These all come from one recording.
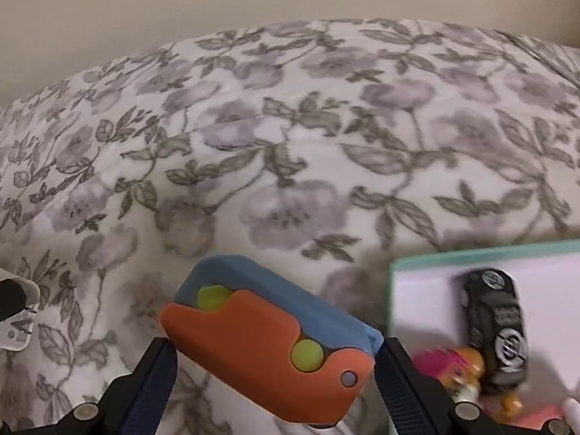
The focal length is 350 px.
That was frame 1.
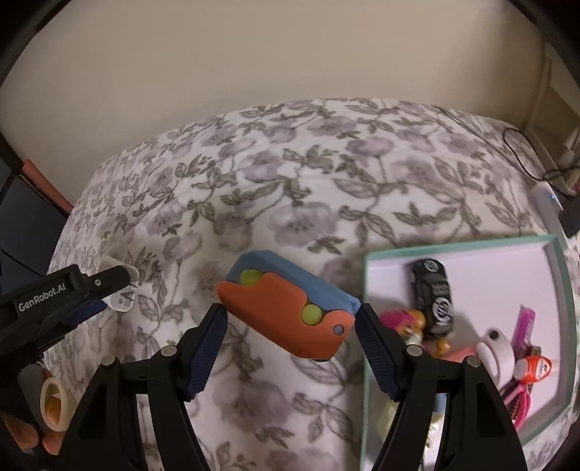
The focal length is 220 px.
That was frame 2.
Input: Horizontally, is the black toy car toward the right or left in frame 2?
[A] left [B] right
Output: [B]
